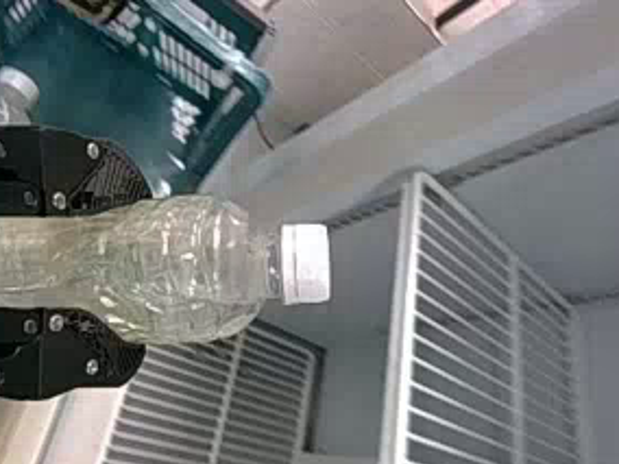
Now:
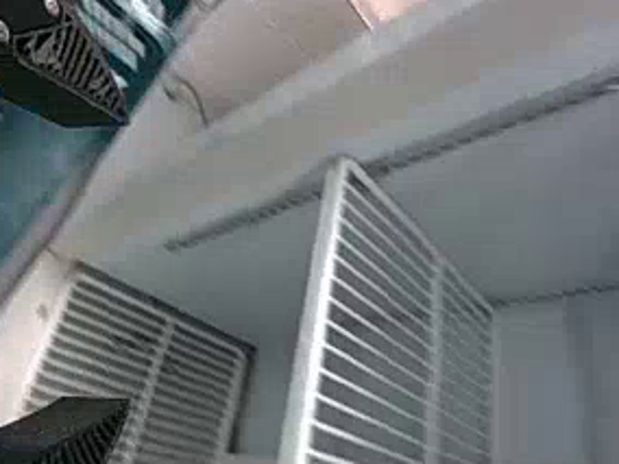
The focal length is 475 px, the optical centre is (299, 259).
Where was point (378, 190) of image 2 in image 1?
[451, 198]
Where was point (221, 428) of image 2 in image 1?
[297, 428]
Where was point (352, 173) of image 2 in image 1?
[426, 185]
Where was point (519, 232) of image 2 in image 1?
[599, 230]
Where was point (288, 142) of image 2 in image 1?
[361, 160]
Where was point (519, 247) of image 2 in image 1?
[599, 245]
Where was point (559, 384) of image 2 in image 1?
out of view
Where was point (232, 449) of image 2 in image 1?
[307, 449]
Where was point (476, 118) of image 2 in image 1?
[552, 126]
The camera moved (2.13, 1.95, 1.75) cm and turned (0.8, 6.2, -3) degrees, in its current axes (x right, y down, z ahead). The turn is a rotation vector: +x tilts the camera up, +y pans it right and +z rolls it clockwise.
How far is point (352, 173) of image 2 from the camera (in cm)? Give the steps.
Same point in image 1: (426, 185)
Lens distortion: small
Without the rotation = (426, 185) rotated by (-0.8, -6.2, 3) degrees = (375, 199)
Parallax in y = 199 - 173 = 26 px
Pixels from centre = 199 - 259 = -60 px
Depth = (focal length · move down - pixels from centre · move ahead) / parallax = (475 · 1.95 - (-60) · 1.75) / 26 = (926.25 - (-105)) / 26 = 1031.25 / 26 = 39.7 cm
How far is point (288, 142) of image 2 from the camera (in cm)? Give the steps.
Same point in image 1: (361, 160)
Lens distortion: small
Without the rotation = (361, 160) rotated by (-0.8, -6.2, 3) degrees = (314, 170)
Parallax in y = 170 - 142 = 28 px
Pixels from centre = 170 - 259 = -89 px
Depth = (focal length · move down - pixels from centre · move ahead) / parallax = (475 · 1.95 - (-89) · 1.75) / 28 = (926.25 - (-155.75)) / 28 = 1082 / 28 = 38.6 cm
